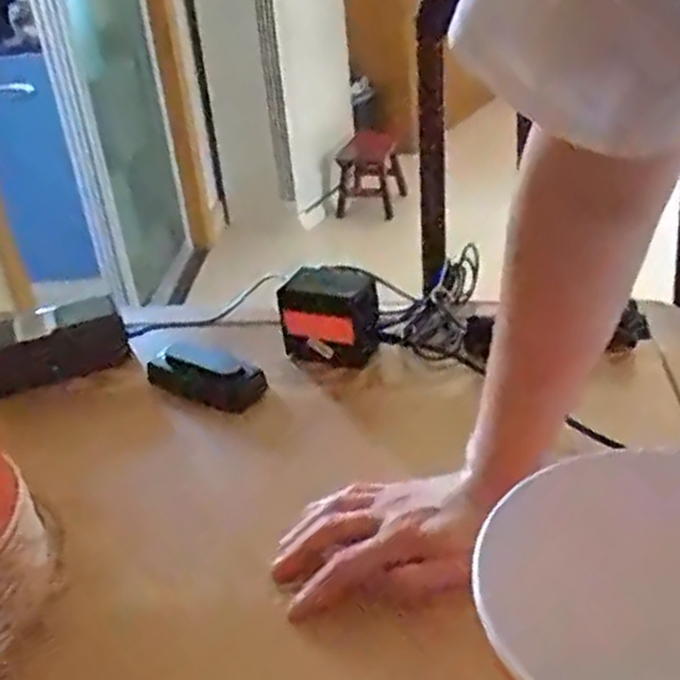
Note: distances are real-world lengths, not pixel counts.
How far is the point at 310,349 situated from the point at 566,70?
42.0 cm

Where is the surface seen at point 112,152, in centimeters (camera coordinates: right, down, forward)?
(-64.6, -53.3, 234.3)

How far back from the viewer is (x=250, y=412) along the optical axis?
2.274ft

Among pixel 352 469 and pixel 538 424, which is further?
pixel 352 469

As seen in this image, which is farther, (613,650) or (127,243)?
(127,243)

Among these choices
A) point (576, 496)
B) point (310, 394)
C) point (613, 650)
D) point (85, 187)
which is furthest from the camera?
point (85, 187)

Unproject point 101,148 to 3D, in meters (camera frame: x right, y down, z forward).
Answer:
(-0.668, -0.536, 2.309)

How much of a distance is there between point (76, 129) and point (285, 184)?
829mm

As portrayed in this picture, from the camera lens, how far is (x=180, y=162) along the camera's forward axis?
2.70 meters

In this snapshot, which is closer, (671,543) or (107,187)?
(671,543)

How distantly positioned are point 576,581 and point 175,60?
246.6cm

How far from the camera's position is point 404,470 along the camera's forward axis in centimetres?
64.5

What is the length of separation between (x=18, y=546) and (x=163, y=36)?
2321mm

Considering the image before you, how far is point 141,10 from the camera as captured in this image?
239.5cm

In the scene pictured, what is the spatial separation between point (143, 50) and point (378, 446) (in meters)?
2.08

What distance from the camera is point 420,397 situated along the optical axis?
68.5 cm

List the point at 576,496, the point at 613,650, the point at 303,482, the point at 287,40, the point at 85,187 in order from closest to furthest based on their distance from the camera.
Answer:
the point at 613,650, the point at 576,496, the point at 303,482, the point at 85,187, the point at 287,40

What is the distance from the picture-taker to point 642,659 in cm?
42.3

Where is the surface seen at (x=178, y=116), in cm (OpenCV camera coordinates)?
(-52.2, -72.3, 266.6)

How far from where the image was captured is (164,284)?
8.705 ft

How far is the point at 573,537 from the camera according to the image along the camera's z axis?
18.63 inches

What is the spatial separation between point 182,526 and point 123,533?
4.1cm

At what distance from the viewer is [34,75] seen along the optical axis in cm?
243.3
